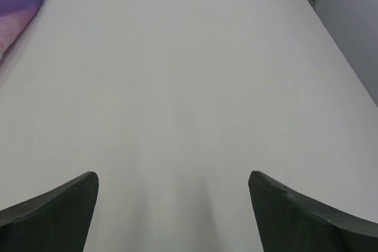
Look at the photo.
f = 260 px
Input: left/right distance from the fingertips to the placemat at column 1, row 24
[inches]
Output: Left 9 inches.
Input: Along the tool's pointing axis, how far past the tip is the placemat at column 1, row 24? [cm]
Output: Approx. 24 centimetres.
